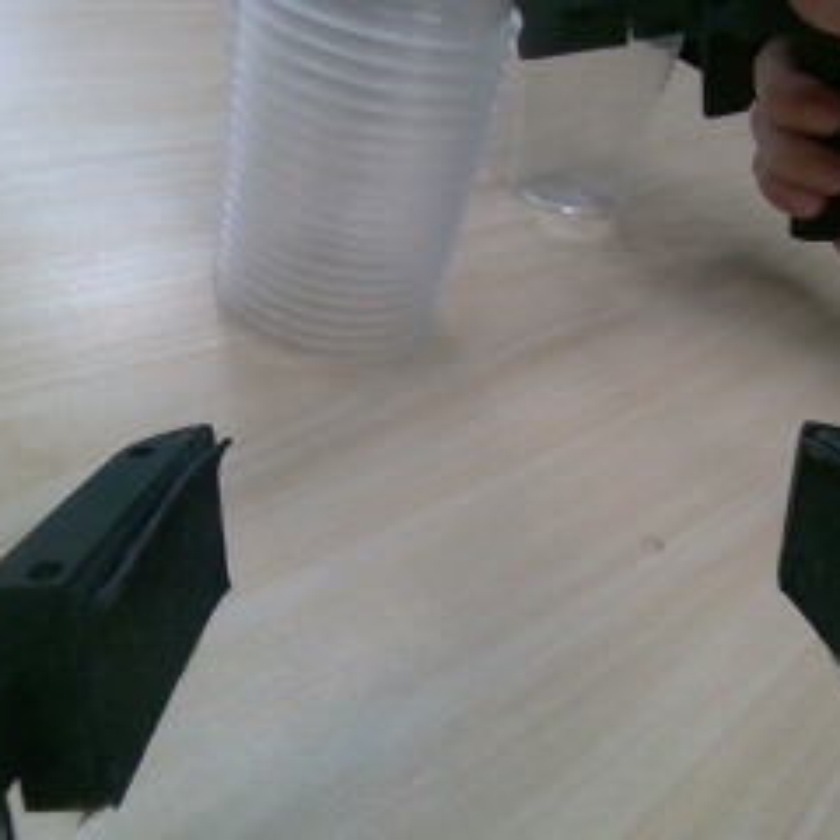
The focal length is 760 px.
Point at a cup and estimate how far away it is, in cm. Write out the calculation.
Pixel: (589, 92)
Endpoints: (520, 112), (638, 128)
Size in the image = sqrt((638 - 520)^2 + (128 - 112)^2) = 119 px
Actual size ≈ 4.5 cm
Depth = focal length * actual size / size in the image = 760 * 4.5 / 119 = 28.7 cm
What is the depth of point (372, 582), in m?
0.175
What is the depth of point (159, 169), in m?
0.279
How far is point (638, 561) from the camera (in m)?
0.199
